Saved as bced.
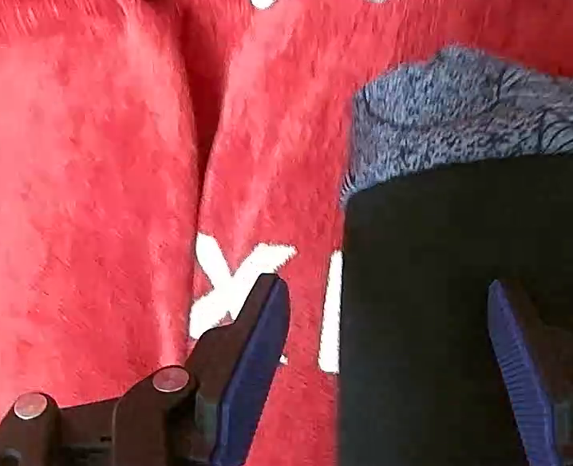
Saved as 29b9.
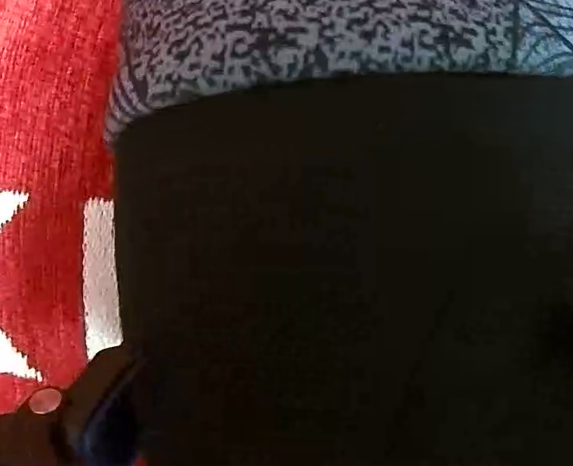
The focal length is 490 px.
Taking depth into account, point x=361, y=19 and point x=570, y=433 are 9 cm apart.
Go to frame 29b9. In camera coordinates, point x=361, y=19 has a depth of 7 cm.
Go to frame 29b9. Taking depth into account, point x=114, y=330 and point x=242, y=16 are 9 cm apart.
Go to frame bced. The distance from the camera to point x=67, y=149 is 26 cm.
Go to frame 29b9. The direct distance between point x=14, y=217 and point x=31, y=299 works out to 2 cm.
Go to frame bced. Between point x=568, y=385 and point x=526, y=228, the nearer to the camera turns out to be point x=568, y=385.
